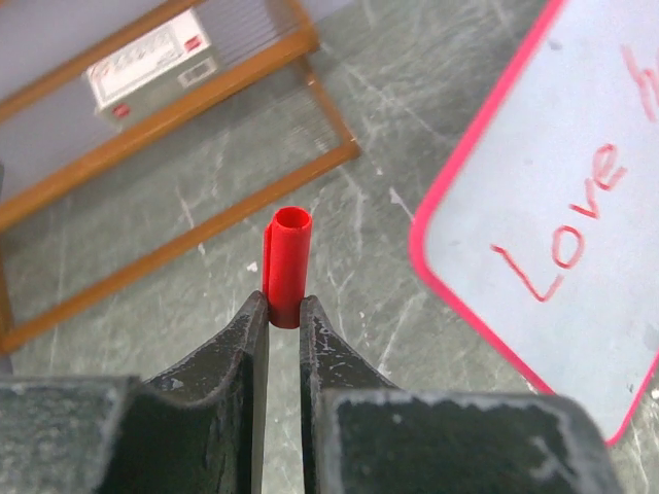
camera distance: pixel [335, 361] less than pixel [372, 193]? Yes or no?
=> Yes
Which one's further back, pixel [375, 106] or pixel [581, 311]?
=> Pixel [375, 106]
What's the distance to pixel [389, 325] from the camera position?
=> 17.9 inches
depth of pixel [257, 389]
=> 2.9 inches
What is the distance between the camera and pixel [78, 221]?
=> 22.5 inches
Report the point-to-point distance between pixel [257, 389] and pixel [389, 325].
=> 15.5 inches
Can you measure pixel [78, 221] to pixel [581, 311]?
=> 22.5 inches
